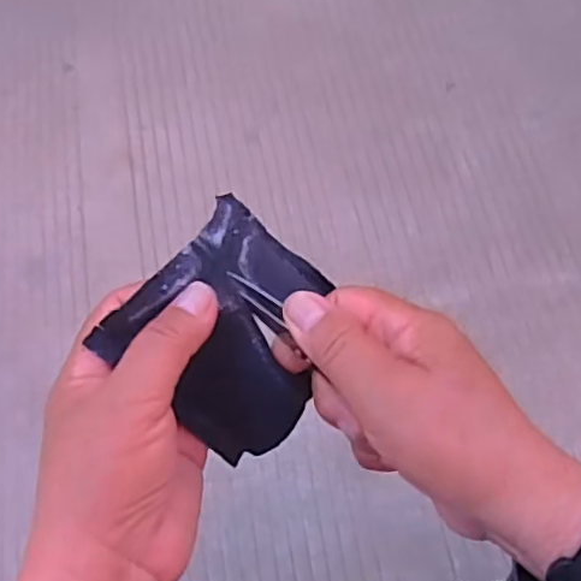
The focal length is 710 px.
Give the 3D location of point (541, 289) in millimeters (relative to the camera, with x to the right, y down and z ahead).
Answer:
(366, -2, 1015)

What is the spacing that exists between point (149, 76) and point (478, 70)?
1.836ft

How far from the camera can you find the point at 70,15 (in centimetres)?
124.3

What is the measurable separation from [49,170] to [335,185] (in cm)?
46.1

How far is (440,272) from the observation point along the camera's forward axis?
40.18 inches

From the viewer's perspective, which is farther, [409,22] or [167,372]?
[409,22]

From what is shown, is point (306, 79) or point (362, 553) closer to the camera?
point (362, 553)

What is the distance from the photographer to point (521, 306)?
0.995m

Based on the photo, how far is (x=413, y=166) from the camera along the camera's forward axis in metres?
1.118

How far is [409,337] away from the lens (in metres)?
0.297

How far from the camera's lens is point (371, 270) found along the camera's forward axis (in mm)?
1017

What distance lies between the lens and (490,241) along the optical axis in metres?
1.047

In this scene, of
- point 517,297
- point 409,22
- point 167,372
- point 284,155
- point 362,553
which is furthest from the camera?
point 409,22

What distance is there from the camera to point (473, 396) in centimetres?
27.9

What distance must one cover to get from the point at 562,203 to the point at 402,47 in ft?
1.302

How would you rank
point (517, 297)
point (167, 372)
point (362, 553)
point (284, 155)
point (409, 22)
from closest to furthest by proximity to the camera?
point (167, 372), point (362, 553), point (517, 297), point (284, 155), point (409, 22)

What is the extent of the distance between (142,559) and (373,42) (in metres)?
1.113

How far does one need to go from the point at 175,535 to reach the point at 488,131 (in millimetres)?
971

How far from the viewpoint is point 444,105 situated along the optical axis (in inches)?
45.61

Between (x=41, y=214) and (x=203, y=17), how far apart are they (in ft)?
1.491

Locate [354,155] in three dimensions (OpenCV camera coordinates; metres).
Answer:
(0.103, -0.218, 1.133)

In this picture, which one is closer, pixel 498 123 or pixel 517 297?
pixel 517 297

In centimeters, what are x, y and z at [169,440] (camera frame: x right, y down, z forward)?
(-5.0, 6.2, 29.6)
